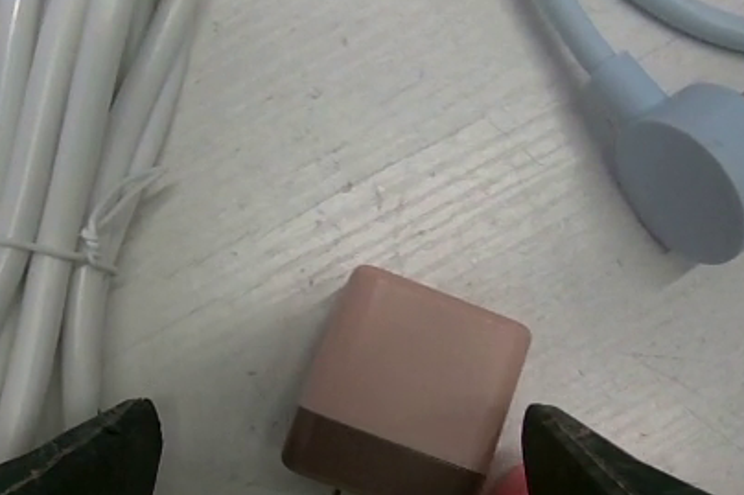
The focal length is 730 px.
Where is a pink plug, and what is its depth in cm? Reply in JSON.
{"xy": [406, 398], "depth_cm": 14.4}
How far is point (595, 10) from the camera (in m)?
0.174
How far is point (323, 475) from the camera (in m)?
0.144
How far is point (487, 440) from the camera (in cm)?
14.6
